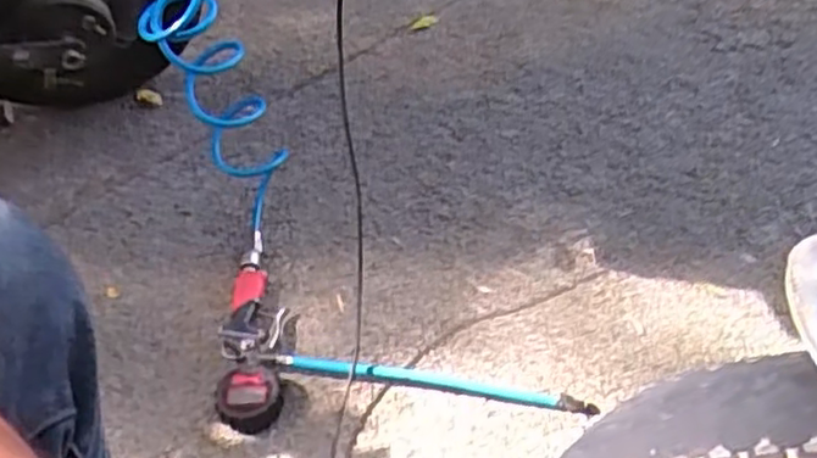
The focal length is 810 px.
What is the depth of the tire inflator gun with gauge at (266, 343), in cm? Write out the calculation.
Opposite edges: (246, 254), (598, 413)
Physical size: about 43.1 cm
Size in the image = sqrt((598 - 246)^2 + (413 - 254)^2) = 386 px
Depth = focal length * physical size / size in the image = 810 * 43.1 / 386 = 90.4 cm
